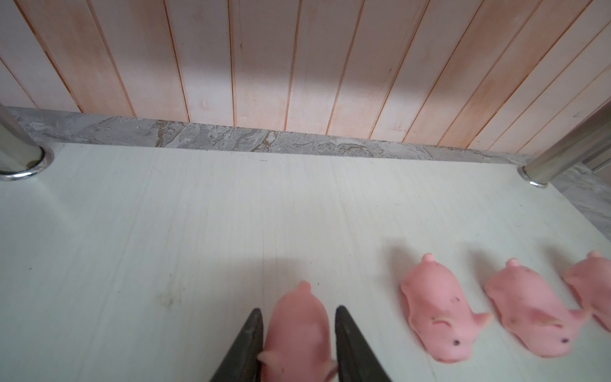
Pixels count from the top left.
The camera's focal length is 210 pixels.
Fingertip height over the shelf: 2.3 centimeters
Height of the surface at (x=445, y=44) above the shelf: 5.7 centimeters
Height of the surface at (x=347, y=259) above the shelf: 0.0 centimeters
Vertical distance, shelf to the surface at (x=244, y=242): 0.0 centimeters
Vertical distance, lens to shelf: 12.8 centimeters
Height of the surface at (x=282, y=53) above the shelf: 2.1 centimeters
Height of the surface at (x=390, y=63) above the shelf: 2.8 centimeters
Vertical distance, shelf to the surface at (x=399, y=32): 6.0 centimeters
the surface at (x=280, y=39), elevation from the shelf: 3.4 centimeters
